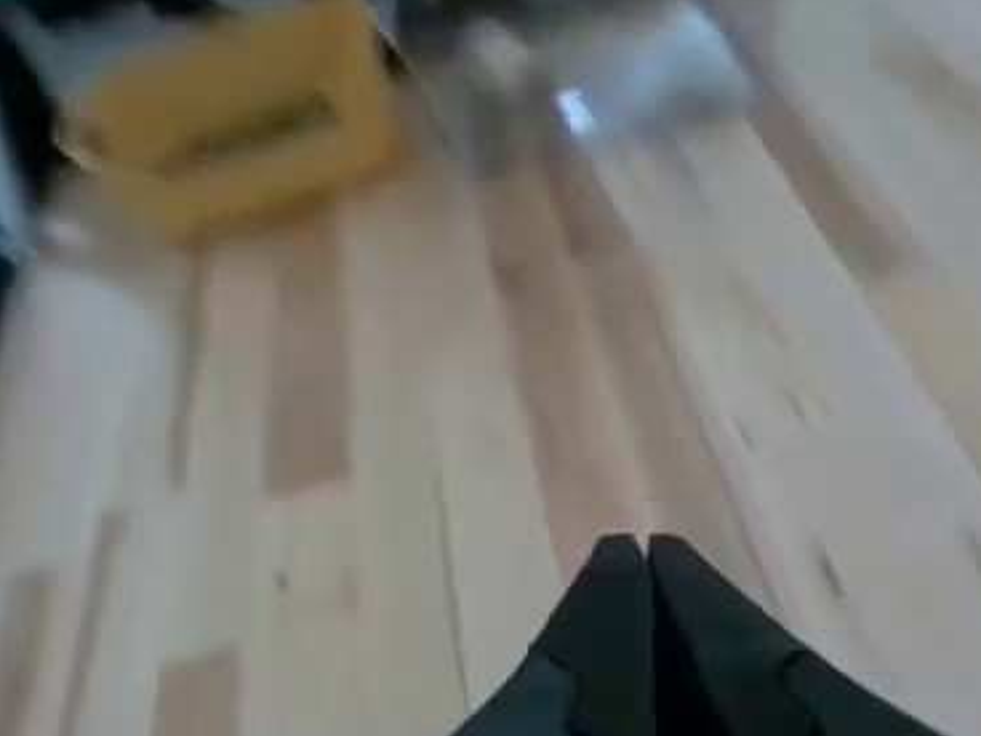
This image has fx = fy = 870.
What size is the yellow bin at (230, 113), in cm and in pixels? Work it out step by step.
Real span ~ 19.6 cm
Edge pixels: (93, 179), (387, 61)
Span in the image = sqrt((387 - 93)**2 + (179 - 61)**2) = 317 px
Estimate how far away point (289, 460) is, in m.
0.42
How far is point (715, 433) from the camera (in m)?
0.38
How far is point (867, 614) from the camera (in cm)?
31.5
